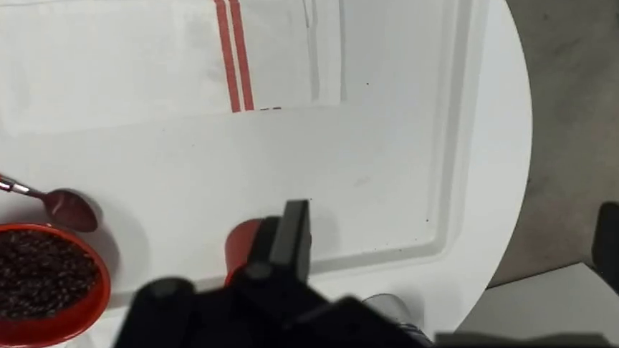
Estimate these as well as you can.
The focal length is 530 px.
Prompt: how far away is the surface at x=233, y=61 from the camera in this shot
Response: Maybe 21.8 inches.

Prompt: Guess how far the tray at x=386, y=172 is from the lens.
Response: Maybe 25.9 inches.

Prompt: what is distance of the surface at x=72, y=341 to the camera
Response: 26.0 inches or so.

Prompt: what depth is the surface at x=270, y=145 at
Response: The camera is 23.9 inches from the surface at x=270, y=145.

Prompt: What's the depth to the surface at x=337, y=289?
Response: Around 28.6 inches.

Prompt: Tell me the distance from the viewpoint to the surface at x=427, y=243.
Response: The depth is 28.4 inches.

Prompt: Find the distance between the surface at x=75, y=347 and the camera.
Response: 26.1 inches.

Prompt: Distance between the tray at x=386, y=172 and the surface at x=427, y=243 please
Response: Approximately 5.3 inches.

